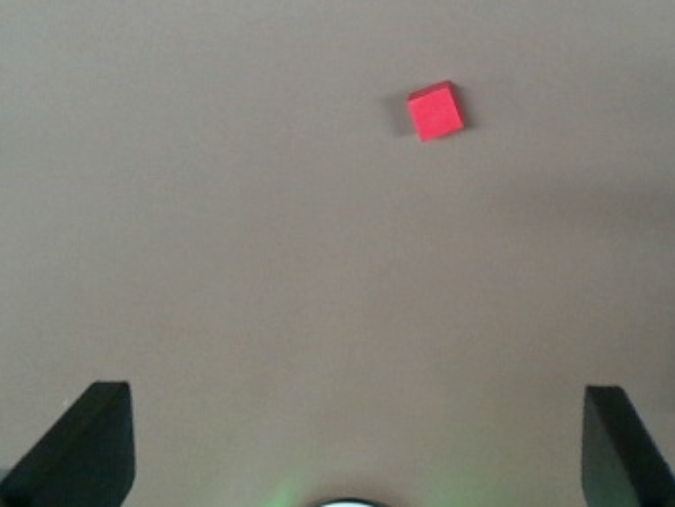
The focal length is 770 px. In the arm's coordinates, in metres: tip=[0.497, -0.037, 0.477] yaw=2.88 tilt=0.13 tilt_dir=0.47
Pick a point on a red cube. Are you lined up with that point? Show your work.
Red cube: pixel (437, 113)
Going straight down, the gripper lands at: (448, 127)
Gap right in the image ≈ -0.009 m
Gap up in the image ≈ 0.011 m
Image right, in the arm's axes = (cos(yaw), sin(yaw)) = (cos(2.88), sin(2.88)) = (-0.966, 0.259)
Image up, in the arm's axes = (-sin(yaw), cos(yaw)) = (-0.259, -0.966)
Move = gap right × image right + gap up × image up = -0.009 × (-0.966, 0.259) + 0.011 × (-0.259, -0.966) = (0.006, -0.013) m
New position = tip + move = (0.497, -0.037) + (0.006, -0.013) = (0.503, -0.050) m
Distance to move = √(0.006² + (-0.013)²) = 0.014 m
Lined up (within 0.02 m)? 0.014 < 0.02, so yes
